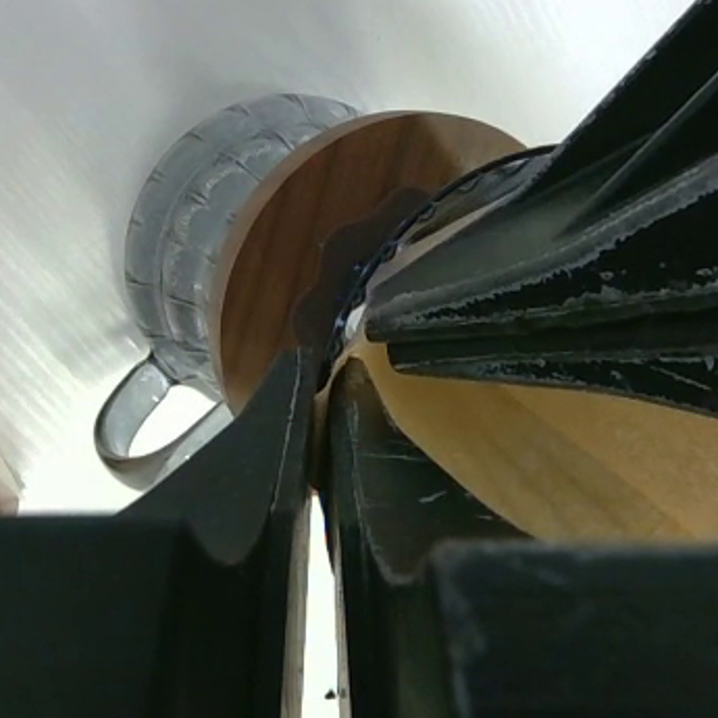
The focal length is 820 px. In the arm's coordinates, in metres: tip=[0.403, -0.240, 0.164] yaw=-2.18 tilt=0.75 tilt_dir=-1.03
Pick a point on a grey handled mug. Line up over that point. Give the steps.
Grey handled mug: pixel (204, 180)
Going straight down, the gripper lands at: (266, 327)
Offset right in the image ~ 0.002 m
Offset up in the image ~ 0.026 m
Image right, in the arm's axes = (cos(yaw), sin(yaw)) = (cos(-2.18), sin(-2.18)) = (-0.572, -0.820)
Image up, in the arm's axes = (-sin(yaw), cos(yaw)) = (0.820, -0.572)
Move = offset right * image right + offset up * image up = 0.002 * (-0.572, -0.820) + 0.026 * (0.820, -0.572) = (0.020, -0.017) m
New position = tip + move = (0.403, -0.240) + (0.020, -0.017) = (0.423, -0.257) m
Length of the move = sqrt(0.020**2 + (-0.017)**2) = 0.026 m
Lined up before moving (within 0.02 m)? 0.026 >= 0.02, so no
